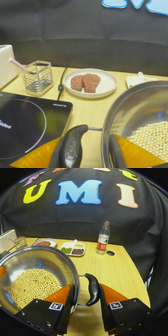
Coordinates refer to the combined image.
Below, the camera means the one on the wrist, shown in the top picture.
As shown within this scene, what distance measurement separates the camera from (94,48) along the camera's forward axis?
611 millimetres

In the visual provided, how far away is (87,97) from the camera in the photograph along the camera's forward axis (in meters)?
0.444

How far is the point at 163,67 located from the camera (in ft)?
1.953

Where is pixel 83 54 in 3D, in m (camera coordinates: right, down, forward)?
(-0.003, -0.168, 0.636)

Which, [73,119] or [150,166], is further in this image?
[73,119]

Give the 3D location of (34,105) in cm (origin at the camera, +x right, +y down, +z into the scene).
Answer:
(-13.1, 6.5, 32.7)

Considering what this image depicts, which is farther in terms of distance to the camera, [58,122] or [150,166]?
[58,122]

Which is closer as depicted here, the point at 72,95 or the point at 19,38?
the point at 72,95

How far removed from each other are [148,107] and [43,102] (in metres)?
0.261

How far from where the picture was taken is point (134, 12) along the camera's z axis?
1.615 feet

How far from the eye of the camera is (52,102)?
1.134 ft

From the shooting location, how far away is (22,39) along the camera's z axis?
2.088 feet

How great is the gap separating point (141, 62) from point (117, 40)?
0.173 meters

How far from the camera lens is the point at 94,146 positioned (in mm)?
272

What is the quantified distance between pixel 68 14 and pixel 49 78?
35.8 cm

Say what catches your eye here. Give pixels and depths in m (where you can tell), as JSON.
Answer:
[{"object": "wire basket", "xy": [37, 77]}, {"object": "black induction cooktop", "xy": [7, 127], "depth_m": 0.243}]

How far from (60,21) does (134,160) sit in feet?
2.165

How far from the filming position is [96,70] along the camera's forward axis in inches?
23.64
